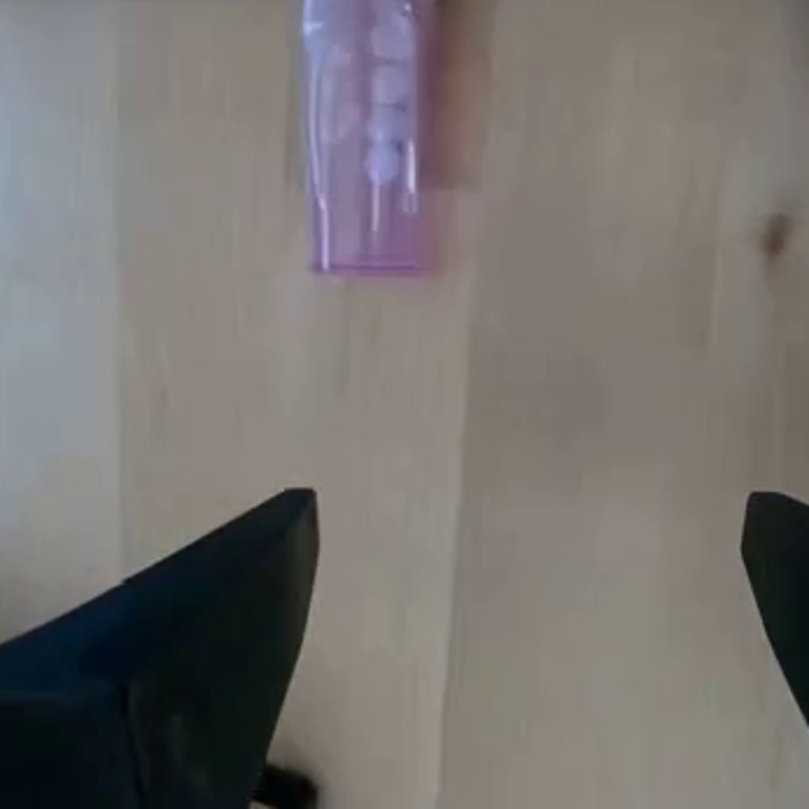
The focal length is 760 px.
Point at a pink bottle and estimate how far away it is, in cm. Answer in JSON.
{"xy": [369, 5], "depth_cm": 14.3}
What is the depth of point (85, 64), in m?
0.19
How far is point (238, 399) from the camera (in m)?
0.19
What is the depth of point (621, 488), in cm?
15.7
